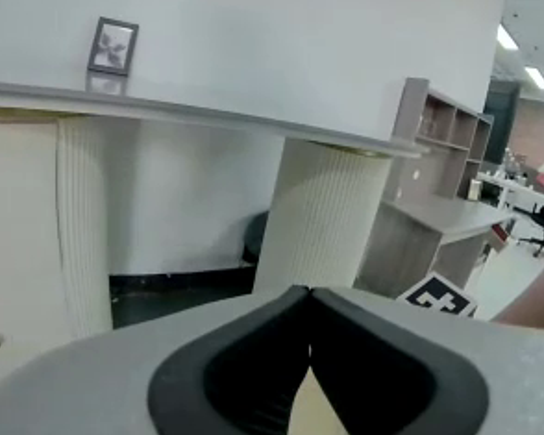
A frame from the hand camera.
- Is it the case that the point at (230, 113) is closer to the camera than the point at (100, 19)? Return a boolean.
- True
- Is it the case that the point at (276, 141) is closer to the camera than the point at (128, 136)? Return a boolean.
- False
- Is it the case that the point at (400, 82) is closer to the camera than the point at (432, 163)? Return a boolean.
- True
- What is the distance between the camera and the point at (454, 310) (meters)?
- Around 0.259 meters.
